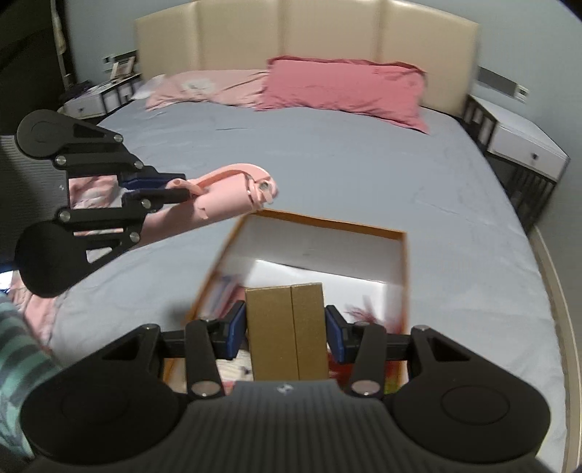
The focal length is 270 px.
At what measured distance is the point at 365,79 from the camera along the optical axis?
98.8 cm

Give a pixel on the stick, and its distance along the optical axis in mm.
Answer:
[232, 196], 201 mm

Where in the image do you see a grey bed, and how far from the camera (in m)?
[363, 167], 0.679 m

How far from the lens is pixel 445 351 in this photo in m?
0.073

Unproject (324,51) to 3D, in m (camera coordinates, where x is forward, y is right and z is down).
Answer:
(1.075, 0.188, -0.938)

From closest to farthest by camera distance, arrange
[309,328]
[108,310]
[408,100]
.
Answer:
[309,328], [108,310], [408,100]

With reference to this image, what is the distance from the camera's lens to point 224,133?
0.839m

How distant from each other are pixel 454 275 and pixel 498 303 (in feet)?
0.363

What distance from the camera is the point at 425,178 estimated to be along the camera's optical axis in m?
0.654

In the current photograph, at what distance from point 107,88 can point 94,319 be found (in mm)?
1555

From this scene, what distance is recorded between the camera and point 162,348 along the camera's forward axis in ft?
0.267

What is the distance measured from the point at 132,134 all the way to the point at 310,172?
780 mm

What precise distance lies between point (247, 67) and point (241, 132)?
2.259ft

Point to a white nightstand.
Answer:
(523,152)

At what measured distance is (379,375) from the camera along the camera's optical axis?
0.062m

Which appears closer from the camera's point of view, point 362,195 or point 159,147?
point 362,195

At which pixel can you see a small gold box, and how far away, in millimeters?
(285,327), 129 millimeters

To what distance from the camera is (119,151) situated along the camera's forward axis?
0.517 feet

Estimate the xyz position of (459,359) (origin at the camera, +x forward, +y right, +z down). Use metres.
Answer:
(0.066, 0.053, 0.035)

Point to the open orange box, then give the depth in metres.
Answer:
(327, 222), 0.362 metres

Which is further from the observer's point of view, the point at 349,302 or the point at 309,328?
the point at 349,302

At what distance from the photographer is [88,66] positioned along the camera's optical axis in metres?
1.403
